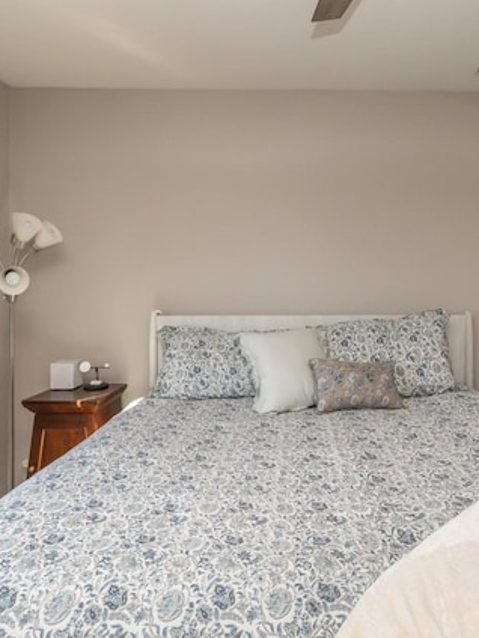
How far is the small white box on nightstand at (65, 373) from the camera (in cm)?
268.6
